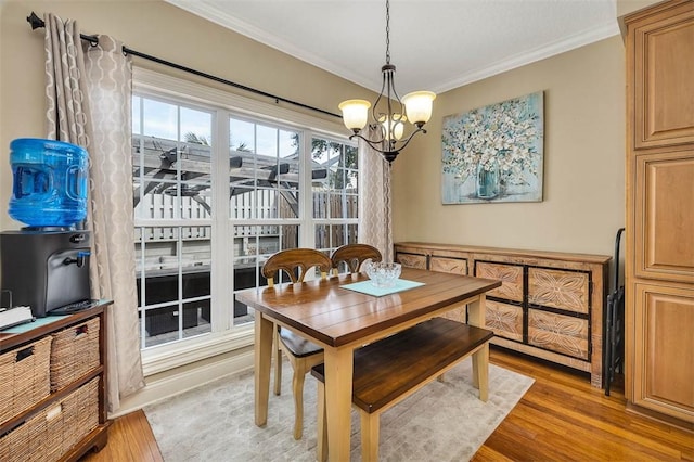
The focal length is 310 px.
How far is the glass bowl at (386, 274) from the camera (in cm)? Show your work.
Opposite edges: (365, 271), (401, 271)
Physical span ≈ 23.0 cm
Span in the image = 401 − 365 = 36 px
Depth = focal length × physical span ÷ span in the image = 310 × 23.0 ÷ 36 = 198.1 cm
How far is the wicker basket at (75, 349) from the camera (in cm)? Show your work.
Opposite edges: (99, 317), (52, 391)
Physical span ≈ 42.5 cm
Span in the image = √((99 − 52)² + (391 − 317)²) = 88 px
Depth = focal length × physical span ÷ span in the image = 310 × 42.5 ÷ 88 = 149.7 cm
